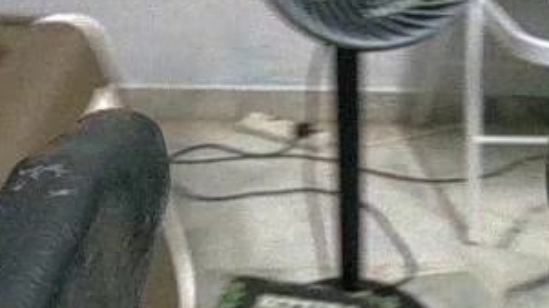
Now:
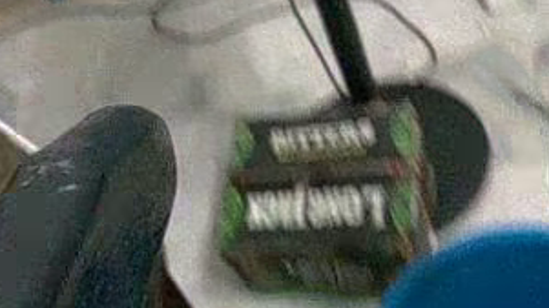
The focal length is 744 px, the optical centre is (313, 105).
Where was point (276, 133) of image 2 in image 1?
[265, 291]
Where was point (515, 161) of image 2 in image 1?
out of view
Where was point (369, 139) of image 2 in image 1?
out of view
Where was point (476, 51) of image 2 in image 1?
[451, 276]
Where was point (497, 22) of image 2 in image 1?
[473, 255]
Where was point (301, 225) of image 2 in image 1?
out of view
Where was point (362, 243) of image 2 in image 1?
out of view
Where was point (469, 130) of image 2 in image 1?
out of view
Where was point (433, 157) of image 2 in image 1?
out of view
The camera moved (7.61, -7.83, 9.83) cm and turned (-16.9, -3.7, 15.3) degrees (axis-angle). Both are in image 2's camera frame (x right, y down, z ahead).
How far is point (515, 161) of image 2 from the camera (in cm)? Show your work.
Match in image 1: out of view, so can't triangulate
Depth by eye ≈ 99.3 cm
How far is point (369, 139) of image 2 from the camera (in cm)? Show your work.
Match in image 1: out of view, so can't triangulate
Depth by eye ≈ 87.2 cm
